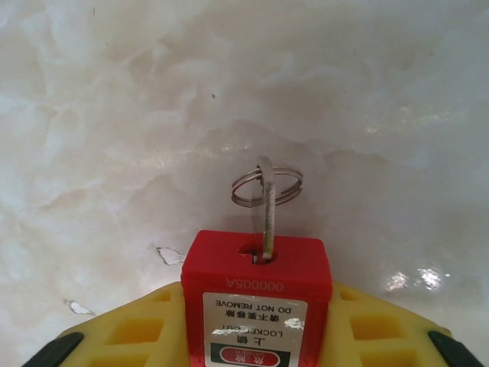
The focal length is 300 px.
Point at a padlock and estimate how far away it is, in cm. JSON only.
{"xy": [257, 298], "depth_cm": 7.6}
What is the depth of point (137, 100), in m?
0.101
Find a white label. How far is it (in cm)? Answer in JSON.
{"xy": [250, 330], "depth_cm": 7.9}
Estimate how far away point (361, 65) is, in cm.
8.6
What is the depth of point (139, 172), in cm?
10.6
